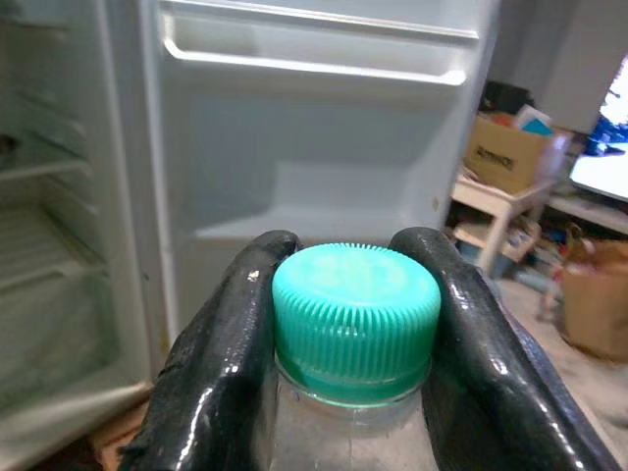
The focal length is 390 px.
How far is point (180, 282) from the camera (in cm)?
52.0
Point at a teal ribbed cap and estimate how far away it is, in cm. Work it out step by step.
Pixel: (358, 306)
Endpoints: (275, 323), (436, 323)
Span in pixels = 436 − 275 = 161 px
Actual span ≈ 2.8 cm
Depth = focal length × actual span ÷ span in pixels = 390 × 2.8 ÷ 161 = 6.8 cm
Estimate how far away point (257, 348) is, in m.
0.060
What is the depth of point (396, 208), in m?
0.593
